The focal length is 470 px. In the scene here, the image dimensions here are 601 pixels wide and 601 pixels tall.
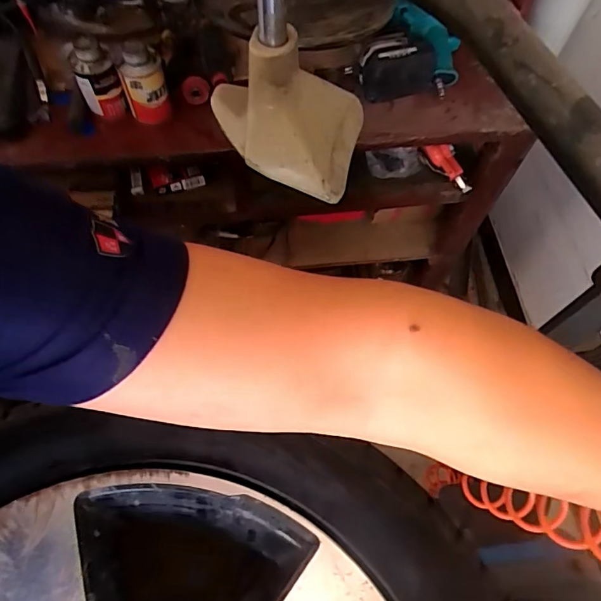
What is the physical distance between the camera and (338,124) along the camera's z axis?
1.323ft

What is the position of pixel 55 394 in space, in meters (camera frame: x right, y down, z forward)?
(-0.099, 0.038, 0.190)

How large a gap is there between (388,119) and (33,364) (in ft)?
2.319

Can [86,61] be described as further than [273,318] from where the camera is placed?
Yes

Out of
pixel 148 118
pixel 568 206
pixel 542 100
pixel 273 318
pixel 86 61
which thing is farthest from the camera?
pixel 568 206

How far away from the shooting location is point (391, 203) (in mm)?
951

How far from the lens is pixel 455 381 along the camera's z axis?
0.216 meters

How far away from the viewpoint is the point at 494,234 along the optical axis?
1.540m

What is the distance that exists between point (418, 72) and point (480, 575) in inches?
27.59

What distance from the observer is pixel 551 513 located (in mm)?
619

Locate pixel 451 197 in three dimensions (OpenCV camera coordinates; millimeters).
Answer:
(297, -203, 933)

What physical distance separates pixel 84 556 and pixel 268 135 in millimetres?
366

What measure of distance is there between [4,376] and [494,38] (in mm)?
466

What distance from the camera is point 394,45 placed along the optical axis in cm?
73.3

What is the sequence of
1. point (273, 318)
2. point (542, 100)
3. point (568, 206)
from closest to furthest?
point (273, 318) → point (542, 100) → point (568, 206)

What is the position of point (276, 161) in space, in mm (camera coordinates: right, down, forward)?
(-19, -112, 380)

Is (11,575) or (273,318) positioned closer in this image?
(273,318)

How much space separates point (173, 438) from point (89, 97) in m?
0.573

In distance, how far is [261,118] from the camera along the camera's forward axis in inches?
14.22

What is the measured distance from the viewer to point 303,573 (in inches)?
14.99

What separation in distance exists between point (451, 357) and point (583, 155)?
0.863 feet

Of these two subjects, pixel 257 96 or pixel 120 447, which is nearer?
pixel 257 96

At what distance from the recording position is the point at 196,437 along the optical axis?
414 millimetres
